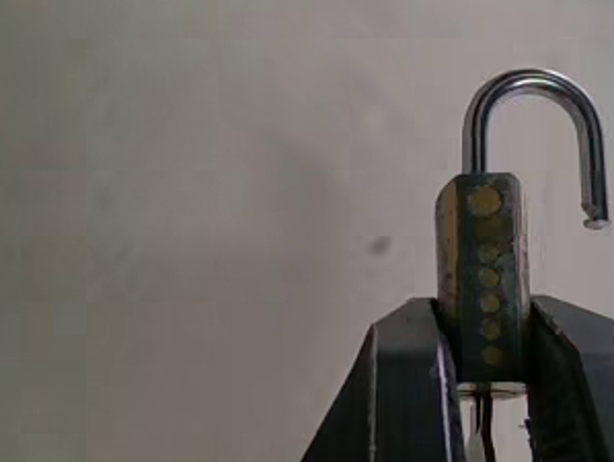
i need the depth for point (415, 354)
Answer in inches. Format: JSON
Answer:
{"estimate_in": 3.3}
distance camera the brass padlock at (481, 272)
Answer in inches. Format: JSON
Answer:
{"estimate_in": 3.7}
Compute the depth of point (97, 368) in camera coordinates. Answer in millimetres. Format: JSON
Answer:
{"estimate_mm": 98}
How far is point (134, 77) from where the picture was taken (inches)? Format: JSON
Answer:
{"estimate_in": 4.3}
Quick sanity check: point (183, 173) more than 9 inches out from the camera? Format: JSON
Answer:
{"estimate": false}
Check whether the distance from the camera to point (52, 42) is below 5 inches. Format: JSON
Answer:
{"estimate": true}
